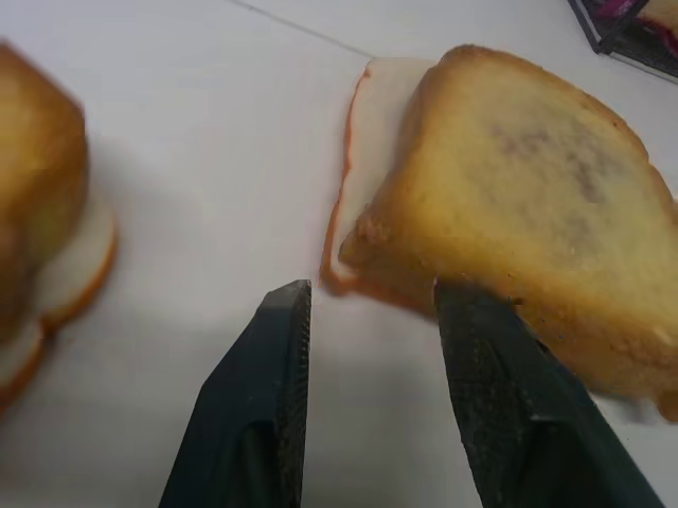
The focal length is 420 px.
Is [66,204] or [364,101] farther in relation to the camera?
[364,101]

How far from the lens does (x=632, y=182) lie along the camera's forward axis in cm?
15.4

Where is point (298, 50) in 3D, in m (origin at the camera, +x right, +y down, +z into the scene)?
(-0.017, -0.092, 0.183)

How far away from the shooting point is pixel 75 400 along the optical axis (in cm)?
8.8

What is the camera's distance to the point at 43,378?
0.290ft

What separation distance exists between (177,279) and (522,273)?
0.289 feet

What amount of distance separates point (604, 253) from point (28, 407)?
0.150m

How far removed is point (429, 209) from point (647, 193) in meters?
0.103

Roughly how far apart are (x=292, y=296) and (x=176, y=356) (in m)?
0.030

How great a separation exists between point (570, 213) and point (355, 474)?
10.0 centimetres

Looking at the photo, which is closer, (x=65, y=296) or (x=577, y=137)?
(x=65, y=296)

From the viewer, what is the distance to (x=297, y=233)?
0.126m

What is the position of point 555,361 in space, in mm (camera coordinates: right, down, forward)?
(35, 17, 68)

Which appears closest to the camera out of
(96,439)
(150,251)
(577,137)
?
(96,439)

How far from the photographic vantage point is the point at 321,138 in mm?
153

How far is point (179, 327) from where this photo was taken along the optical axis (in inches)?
3.96

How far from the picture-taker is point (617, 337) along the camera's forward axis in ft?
0.366

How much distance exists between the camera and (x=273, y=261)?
118 mm

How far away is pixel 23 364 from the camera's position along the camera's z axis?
0.084 meters

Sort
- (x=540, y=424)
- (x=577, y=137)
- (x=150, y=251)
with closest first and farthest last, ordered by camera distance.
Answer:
(x=540, y=424) < (x=150, y=251) < (x=577, y=137)

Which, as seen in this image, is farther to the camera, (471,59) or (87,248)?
(471,59)

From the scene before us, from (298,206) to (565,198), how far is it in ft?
0.276

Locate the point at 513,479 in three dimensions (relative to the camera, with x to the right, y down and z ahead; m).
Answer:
(0.028, 0.035, 0.066)
